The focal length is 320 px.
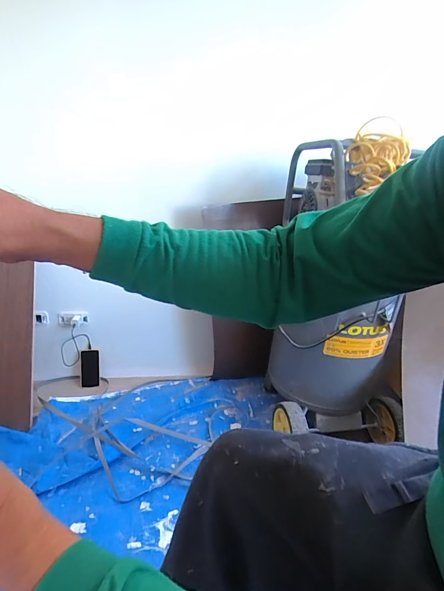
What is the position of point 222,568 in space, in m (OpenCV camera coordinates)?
(0.001, 0.425, 0.504)

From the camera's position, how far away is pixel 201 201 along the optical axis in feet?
3.865

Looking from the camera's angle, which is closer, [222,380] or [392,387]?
[392,387]

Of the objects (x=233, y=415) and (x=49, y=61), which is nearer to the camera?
(x=49, y=61)

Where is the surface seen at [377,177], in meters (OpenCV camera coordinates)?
(0.391, -0.296, 0.814)

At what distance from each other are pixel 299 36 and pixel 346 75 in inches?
11.55

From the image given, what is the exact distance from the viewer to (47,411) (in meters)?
1.134

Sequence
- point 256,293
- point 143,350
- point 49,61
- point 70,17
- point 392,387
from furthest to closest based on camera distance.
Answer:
point 143,350 → point 392,387 → point 49,61 → point 70,17 → point 256,293

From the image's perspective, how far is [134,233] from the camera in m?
0.290

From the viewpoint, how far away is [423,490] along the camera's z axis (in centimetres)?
41.6

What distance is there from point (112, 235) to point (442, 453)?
371 millimetres

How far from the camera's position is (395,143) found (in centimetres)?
83.6

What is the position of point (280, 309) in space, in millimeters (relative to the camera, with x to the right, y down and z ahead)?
(64, 16, 357)

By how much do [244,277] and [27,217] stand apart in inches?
7.73

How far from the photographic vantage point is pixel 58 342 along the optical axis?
4.386ft

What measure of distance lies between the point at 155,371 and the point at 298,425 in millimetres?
705

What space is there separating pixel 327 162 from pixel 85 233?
886 millimetres

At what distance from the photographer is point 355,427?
1170 mm

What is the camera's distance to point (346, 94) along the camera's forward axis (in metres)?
1.032

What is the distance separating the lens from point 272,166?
111.5 centimetres

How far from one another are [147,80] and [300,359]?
913 mm

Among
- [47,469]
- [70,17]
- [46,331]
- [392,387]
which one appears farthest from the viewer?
[46,331]
